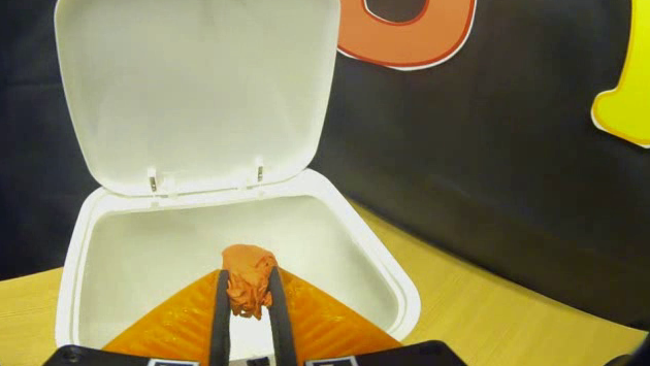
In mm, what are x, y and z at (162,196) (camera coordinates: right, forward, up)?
(-139, 262, -17)

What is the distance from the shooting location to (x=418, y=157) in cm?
48.1

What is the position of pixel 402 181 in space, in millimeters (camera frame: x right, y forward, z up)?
(125, 519, -1)

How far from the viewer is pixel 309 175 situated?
32.5 cm

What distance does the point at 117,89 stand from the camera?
0.612ft

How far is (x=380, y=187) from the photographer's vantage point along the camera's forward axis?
547 millimetres

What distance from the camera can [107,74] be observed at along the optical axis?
0.176m

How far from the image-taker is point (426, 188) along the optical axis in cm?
50.6

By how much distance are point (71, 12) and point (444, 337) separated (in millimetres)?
591

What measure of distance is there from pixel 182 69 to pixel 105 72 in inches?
2.19

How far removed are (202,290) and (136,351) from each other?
0.155 feet

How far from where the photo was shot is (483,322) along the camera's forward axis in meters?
0.442

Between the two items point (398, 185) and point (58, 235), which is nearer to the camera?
point (398, 185)

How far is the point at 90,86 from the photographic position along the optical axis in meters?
0.175

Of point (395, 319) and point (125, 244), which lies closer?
point (395, 319)

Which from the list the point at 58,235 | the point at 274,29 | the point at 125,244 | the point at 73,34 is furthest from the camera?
the point at 58,235

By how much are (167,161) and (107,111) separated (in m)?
0.070

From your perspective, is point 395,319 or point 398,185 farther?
point 398,185

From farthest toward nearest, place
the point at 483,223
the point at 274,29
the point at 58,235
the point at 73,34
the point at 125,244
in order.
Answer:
the point at 58,235 → the point at 483,223 → the point at 125,244 → the point at 274,29 → the point at 73,34

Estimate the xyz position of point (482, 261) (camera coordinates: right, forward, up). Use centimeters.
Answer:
(29.5, 54.6, -17.2)

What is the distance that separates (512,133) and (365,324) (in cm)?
40.9

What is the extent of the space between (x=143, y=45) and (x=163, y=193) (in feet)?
0.480

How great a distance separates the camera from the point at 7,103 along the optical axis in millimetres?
553
